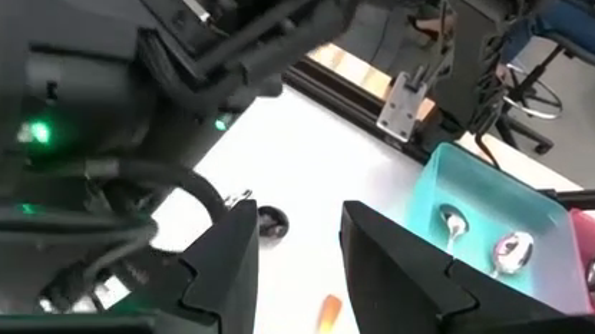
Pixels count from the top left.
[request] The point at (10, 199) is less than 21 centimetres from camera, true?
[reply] Yes.
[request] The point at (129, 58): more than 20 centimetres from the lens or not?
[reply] No.
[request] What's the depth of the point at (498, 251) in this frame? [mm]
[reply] 587 millimetres.
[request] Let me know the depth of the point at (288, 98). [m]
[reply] 0.656 metres.
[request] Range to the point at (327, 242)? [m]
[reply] 0.507 metres.
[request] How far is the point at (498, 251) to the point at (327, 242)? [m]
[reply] 0.225 metres.
